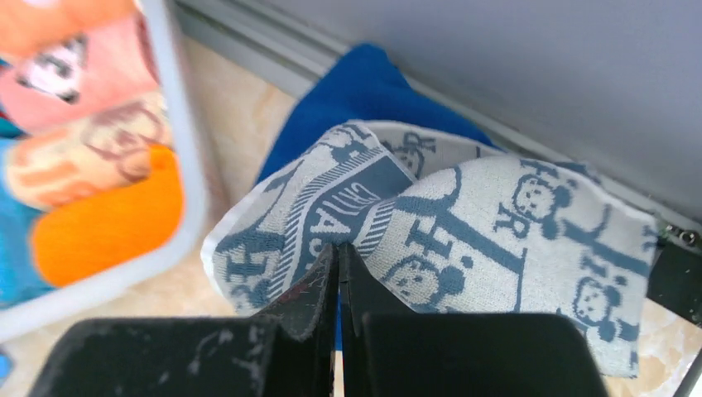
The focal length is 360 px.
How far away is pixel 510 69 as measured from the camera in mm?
236

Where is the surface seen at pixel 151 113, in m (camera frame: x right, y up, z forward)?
(-0.140, 0.061, 0.249)

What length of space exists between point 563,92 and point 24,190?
0.379m

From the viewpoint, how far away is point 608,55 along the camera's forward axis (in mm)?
180

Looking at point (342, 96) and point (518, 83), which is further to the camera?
point (342, 96)

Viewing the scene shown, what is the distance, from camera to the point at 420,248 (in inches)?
6.23

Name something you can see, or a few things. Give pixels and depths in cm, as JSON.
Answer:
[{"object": "white towel", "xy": [497, 241], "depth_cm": 17.2}]

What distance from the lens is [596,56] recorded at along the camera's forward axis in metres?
0.185

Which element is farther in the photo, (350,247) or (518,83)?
(518,83)

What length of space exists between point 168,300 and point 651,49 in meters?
0.363

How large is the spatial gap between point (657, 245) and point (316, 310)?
0.298 metres

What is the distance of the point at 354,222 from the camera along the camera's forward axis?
15.5 cm

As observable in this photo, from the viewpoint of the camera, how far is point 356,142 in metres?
0.182

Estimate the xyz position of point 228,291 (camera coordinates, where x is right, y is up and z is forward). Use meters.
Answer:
(-0.052, -0.039, 0.152)

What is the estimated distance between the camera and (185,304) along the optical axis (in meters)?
0.302

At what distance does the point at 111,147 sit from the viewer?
252mm

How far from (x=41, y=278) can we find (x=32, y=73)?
158 millimetres
